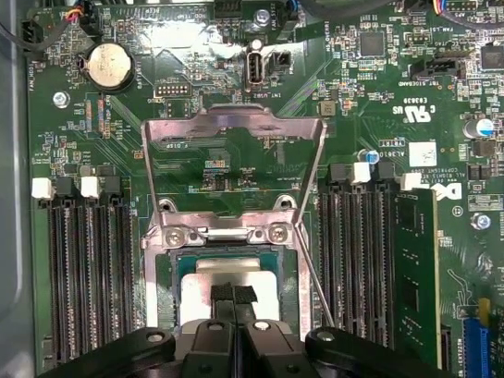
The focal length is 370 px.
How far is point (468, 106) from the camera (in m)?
0.173
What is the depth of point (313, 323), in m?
0.170
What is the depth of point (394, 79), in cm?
17.3
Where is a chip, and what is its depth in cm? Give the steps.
Location: (372, 40)
Opposite edges: (360, 44), (384, 44)
Span in the image = 384 - 360 = 24 px
Real span ≈ 1.2 cm
Distance from the camera = focal length * real span / span in the image = 370 * 1.2 / 24 = 18.5 cm
